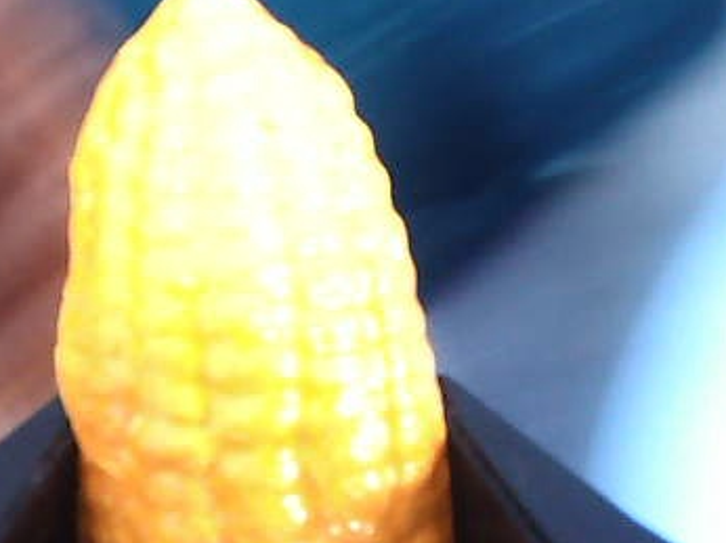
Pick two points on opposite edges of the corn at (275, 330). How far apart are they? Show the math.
Real size: about 4.2 cm
Edge pixels: (57, 344), (425, 322)
Size in pixels = sqrt((425 - 57)^2 + (344 - 322)^2) = 369 px
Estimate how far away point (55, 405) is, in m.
0.12
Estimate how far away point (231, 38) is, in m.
0.11
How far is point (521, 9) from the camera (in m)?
0.33
